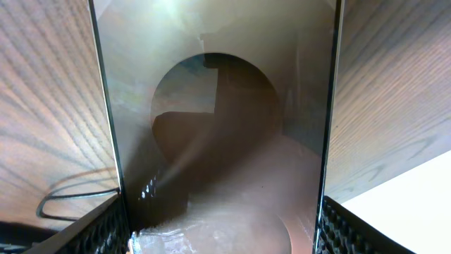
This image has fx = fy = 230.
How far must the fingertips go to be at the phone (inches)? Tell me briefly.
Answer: The phone lies roughly 2.2 inches from the fingertips.
